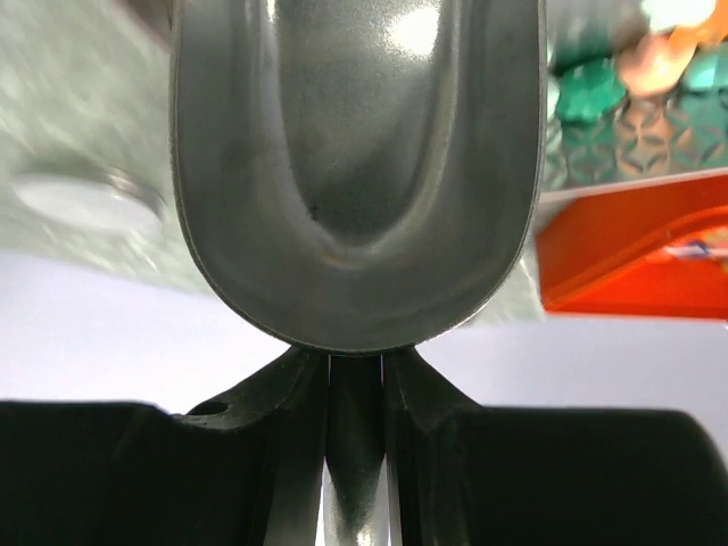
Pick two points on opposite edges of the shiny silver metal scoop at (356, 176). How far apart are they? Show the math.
Real size ≈ 8.9 cm
Edges: (175, 176), (537, 176)
Apparent size = 537 - 175 = 362 px
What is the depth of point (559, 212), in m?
0.303
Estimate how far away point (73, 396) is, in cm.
49.2
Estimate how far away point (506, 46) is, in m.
0.114
